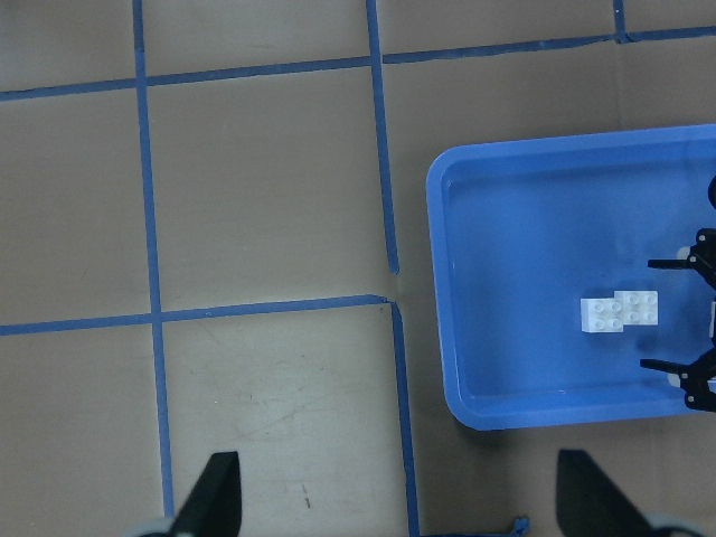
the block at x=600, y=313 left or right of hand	right
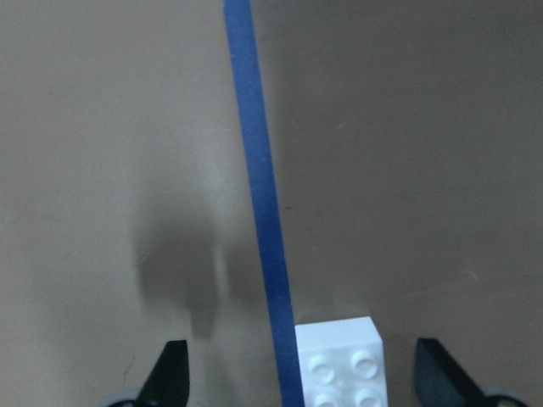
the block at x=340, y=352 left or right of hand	right
